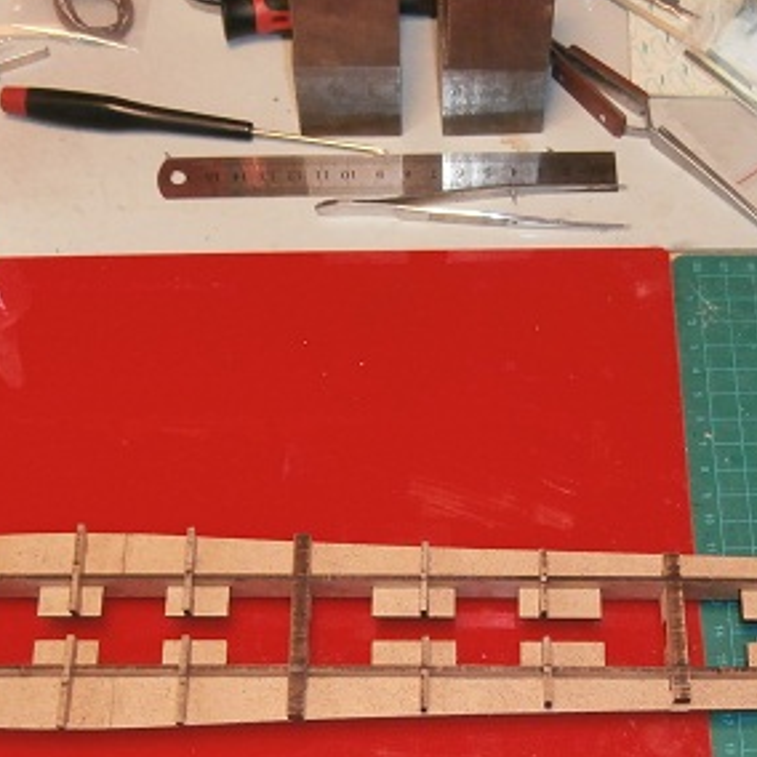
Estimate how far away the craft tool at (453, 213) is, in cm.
55.0
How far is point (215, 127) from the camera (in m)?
0.542
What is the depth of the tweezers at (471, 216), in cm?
55.0
